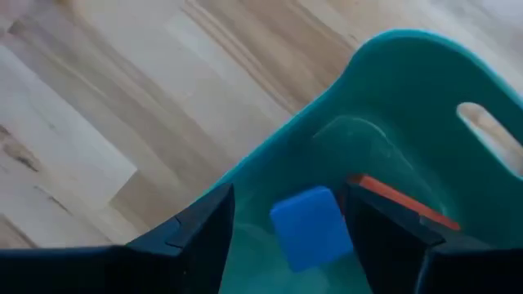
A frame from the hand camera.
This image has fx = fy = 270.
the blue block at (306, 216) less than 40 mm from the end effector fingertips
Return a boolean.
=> True
